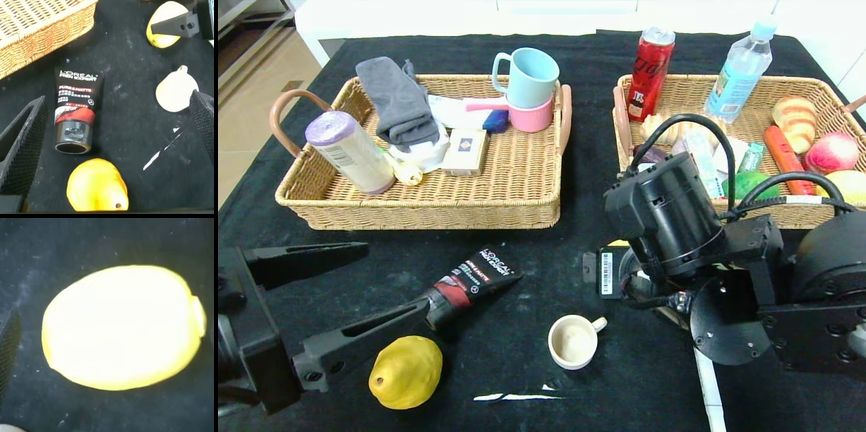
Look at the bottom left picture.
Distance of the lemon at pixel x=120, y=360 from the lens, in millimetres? Close to 117 mm.
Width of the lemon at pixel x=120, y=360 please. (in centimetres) My estimate is 7.6 cm.
